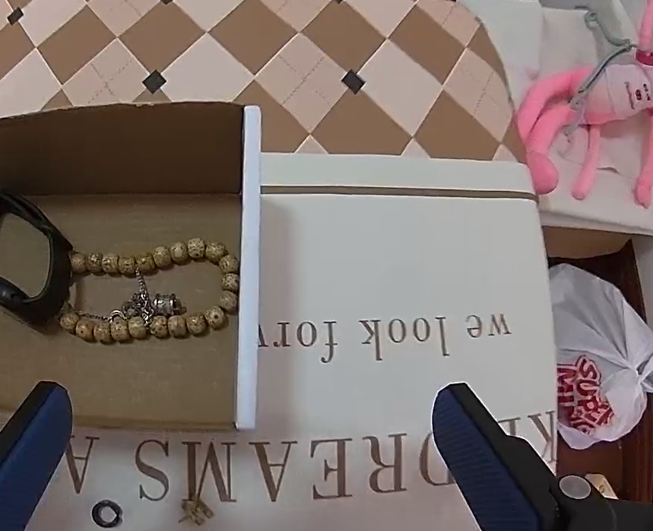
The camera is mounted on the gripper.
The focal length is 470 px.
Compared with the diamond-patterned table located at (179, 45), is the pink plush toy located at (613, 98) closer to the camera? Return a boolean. False
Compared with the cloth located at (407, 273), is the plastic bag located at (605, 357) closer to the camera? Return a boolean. False
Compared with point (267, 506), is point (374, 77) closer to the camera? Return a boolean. False
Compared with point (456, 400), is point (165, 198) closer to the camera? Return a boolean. False
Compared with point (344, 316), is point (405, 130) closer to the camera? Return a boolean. False
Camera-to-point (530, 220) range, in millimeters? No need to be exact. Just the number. 261
